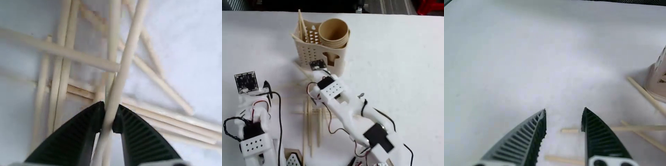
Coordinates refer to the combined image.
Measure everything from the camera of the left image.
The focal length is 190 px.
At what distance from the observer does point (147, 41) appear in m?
0.13

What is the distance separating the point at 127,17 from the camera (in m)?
0.13

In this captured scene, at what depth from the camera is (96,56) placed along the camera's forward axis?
0.466ft

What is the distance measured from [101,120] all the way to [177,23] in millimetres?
83

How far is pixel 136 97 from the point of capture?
0.15 m

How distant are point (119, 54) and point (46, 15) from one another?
0.188 feet

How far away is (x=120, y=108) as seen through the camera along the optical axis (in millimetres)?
130

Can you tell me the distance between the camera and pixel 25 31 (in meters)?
0.14

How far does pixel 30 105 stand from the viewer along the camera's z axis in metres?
0.17

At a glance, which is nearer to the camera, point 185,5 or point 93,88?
point 185,5

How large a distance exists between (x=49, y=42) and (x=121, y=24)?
0.179ft

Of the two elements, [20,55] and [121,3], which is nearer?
[121,3]

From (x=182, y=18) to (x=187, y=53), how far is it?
2.4 centimetres

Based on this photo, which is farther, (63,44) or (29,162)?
(63,44)

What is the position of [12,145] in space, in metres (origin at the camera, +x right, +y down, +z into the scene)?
(-0.093, 0.059, 0.184)

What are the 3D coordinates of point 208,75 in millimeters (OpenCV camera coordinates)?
(72, -6, 139)

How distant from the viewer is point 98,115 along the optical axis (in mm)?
123

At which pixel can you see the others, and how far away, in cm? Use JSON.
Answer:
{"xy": [62, 55], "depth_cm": 14.5}
